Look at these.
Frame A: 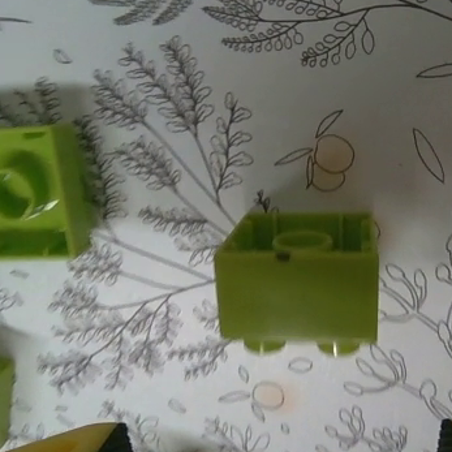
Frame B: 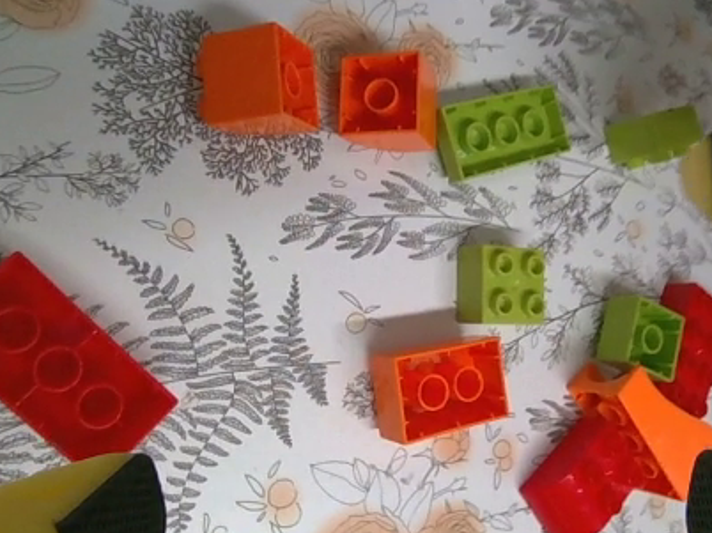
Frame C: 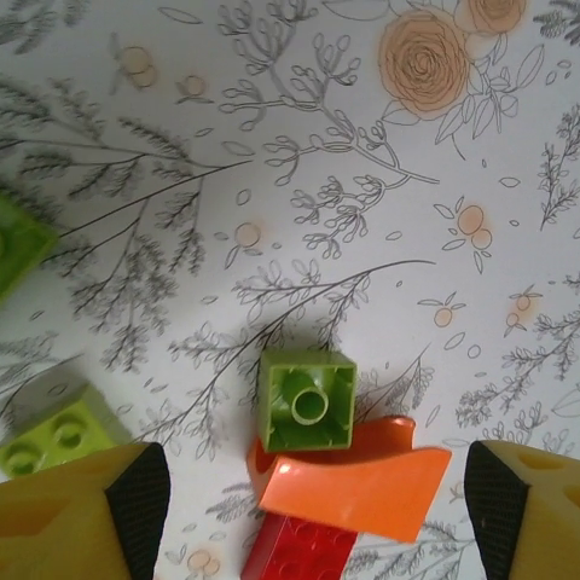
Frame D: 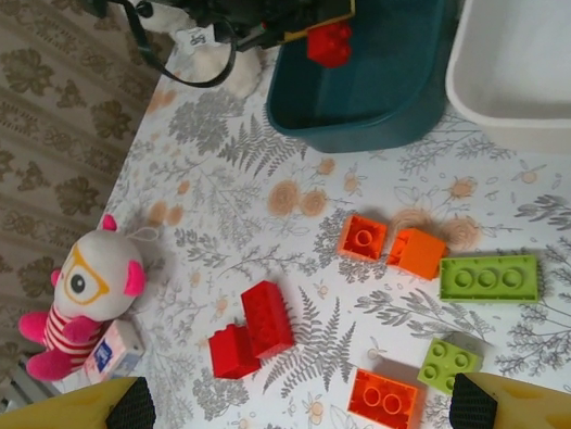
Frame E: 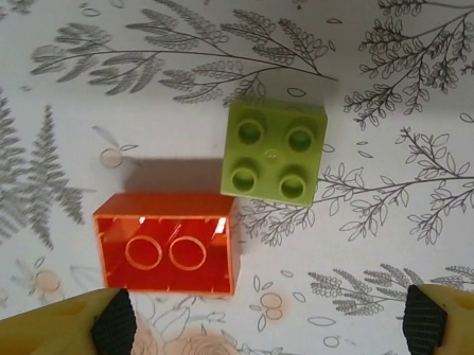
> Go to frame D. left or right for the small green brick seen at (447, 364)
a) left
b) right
b)
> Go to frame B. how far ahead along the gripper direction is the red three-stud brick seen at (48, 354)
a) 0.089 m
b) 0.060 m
a)
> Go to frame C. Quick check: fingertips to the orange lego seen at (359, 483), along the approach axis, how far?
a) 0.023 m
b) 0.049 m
b)
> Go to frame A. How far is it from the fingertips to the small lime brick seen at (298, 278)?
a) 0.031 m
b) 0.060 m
a)
